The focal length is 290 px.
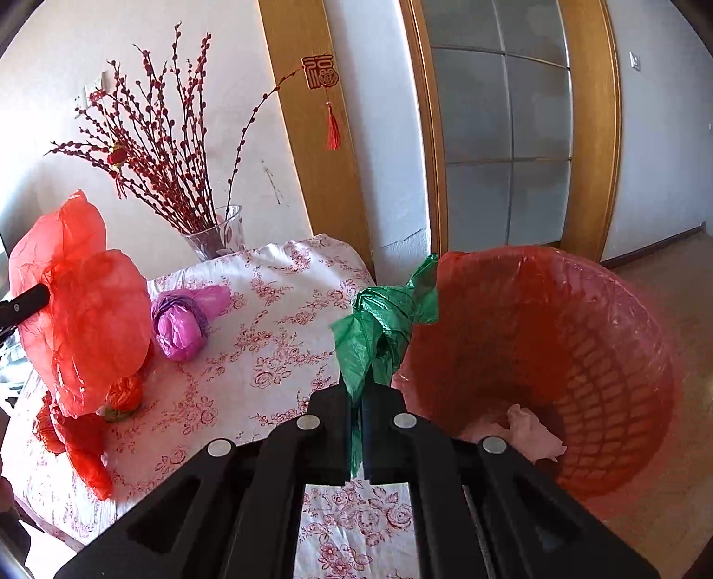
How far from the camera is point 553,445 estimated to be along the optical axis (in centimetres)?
28.0

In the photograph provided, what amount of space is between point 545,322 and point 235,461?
35.4 centimetres

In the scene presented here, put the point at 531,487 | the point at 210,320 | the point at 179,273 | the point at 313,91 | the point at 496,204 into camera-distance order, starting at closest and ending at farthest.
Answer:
the point at 531,487 → the point at 210,320 → the point at 179,273 → the point at 313,91 → the point at 496,204

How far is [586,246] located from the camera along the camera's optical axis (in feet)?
3.755

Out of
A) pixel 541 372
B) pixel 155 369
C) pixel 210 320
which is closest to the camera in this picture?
pixel 155 369

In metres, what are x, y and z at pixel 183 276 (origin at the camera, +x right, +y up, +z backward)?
(-0.257, 0.021, -0.372)

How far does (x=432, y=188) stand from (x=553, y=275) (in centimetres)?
59.3

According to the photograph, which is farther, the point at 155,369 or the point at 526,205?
the point at 526,205

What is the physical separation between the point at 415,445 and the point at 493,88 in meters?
1.329

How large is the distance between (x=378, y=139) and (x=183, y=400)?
0.741 metres

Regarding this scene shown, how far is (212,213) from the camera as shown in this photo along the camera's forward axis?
1.624 feet

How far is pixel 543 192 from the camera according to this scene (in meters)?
1.187

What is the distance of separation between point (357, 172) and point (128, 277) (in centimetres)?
67.8

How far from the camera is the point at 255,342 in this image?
0.264 m

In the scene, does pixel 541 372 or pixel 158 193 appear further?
pixel 158 193

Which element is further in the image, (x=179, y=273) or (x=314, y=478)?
(x=179, y=273)

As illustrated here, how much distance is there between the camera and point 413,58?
0.562 m

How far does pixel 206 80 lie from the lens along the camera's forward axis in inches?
20.44

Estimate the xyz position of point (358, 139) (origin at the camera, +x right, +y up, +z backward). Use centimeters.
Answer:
(0.5, 40.5, -69.7)

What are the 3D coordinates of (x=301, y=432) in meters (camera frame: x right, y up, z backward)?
(-0.016, -0.040, -0.073)

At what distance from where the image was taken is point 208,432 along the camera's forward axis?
186 mm

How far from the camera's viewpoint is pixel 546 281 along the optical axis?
0.911 feet
